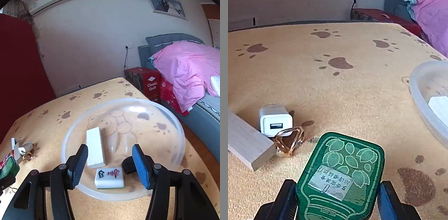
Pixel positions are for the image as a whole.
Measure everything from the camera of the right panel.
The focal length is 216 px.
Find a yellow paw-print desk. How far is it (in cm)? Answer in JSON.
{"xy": [301, 67], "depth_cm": 32.4}
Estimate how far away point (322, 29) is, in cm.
45.8
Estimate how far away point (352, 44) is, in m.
0.41
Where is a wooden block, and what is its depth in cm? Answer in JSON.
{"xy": [238, 136], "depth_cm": 18.2}
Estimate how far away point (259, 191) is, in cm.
17.5
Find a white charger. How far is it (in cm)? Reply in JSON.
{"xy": [276, 121], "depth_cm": 19.2}
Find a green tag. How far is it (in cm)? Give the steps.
Pixel: (341, 186)
Edges: (299, 179), (374, 200)
Size in the image = √((374 - 299)² + (200 - 179)²) = 78 px
Actual size ≈ 4.1 cm
Depth = focal length · actual size / size in the image = 216 · 4.1 / 78 = 11.4 cm
